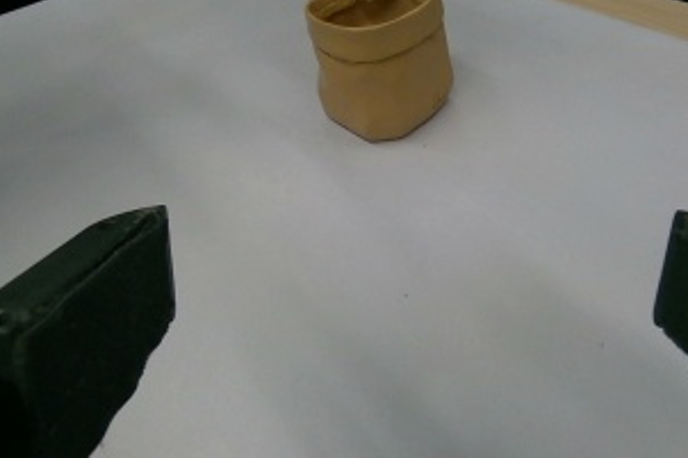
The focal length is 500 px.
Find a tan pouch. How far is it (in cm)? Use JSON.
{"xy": [379, 37], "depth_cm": 25.3}
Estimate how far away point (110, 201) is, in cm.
29.7
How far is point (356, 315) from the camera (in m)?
0.224
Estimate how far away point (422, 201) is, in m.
0.266
